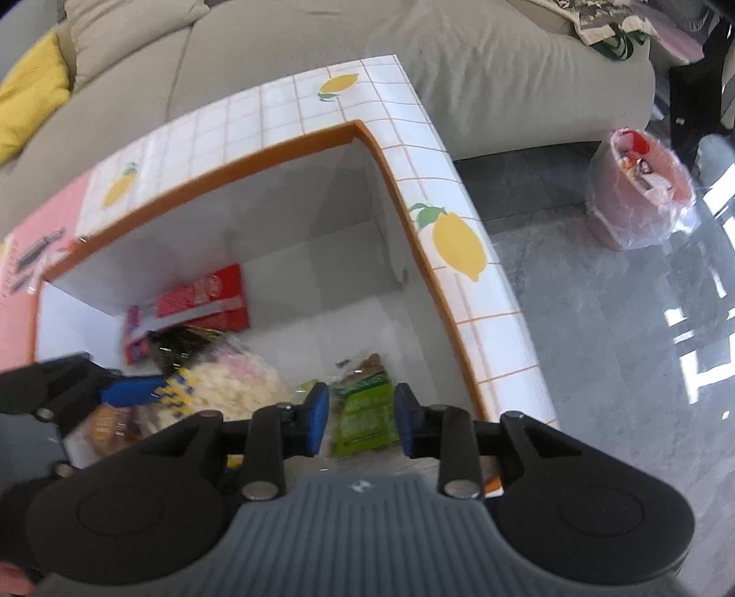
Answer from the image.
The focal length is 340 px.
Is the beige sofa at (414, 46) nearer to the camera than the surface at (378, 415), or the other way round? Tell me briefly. Should be the surface at (378, 415).
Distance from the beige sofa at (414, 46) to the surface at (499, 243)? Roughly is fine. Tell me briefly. The distance is about 0.44m.
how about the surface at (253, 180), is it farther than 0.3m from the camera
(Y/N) N
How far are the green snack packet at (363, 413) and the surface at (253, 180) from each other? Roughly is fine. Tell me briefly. My estimate is 0.16m.
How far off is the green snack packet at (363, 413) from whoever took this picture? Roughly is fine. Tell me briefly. That's 0.21m.
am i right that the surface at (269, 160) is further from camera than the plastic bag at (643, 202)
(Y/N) N
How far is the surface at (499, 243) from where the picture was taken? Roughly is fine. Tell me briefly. 0.69m.
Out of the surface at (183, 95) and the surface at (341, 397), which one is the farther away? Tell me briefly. The farther one is the surface at (183, 95).
